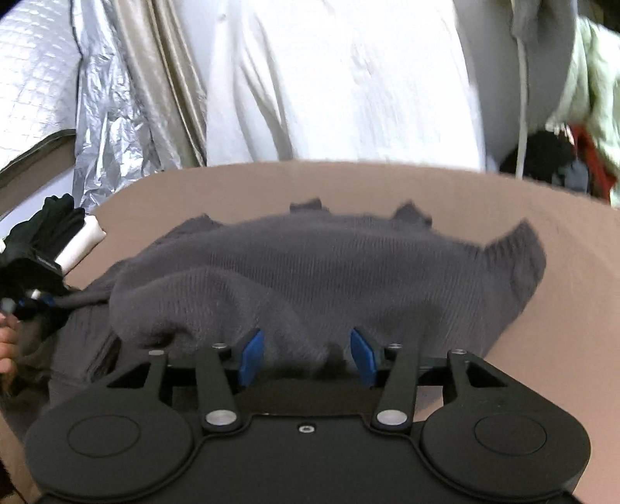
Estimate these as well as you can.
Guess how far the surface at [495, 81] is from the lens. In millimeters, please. 546 mm.
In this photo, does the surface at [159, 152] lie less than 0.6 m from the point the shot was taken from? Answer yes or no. No.
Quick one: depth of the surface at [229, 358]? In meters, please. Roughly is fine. 0.09 m.
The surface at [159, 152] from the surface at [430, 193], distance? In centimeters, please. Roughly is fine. 120 cm.
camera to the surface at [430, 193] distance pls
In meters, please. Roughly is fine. 0.37 m.
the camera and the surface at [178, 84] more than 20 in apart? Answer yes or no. Yes.
